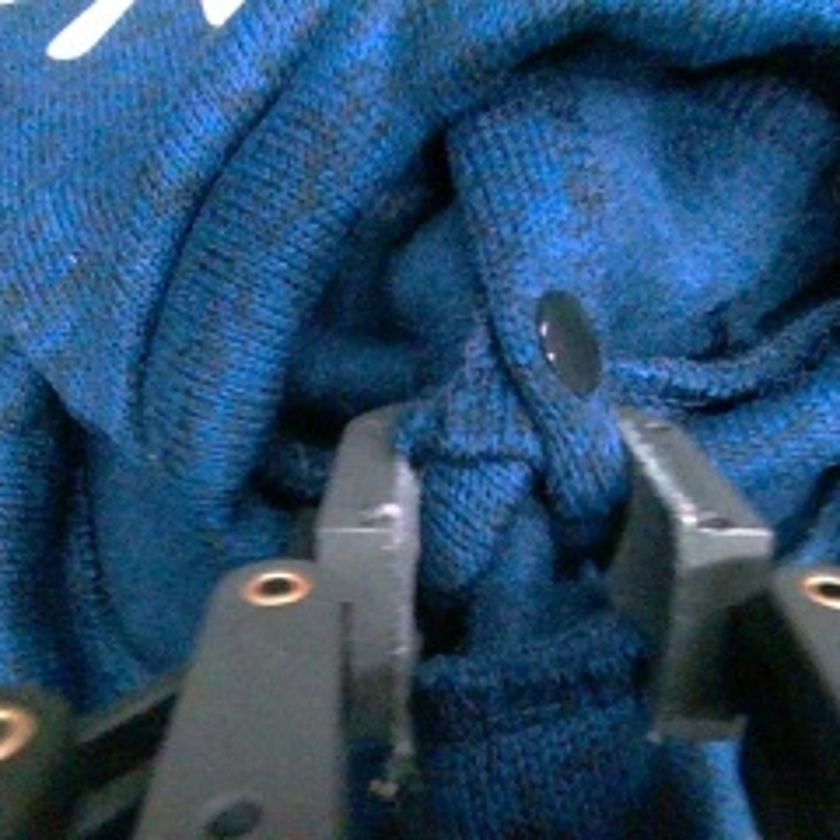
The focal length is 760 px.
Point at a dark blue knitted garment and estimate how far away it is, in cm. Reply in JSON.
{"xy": [295, 194], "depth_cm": 8.7}
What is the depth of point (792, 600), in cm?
6.9
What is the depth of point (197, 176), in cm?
8.8
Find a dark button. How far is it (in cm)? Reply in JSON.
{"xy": [568, 337], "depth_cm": 9.0}
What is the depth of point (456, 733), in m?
0.084
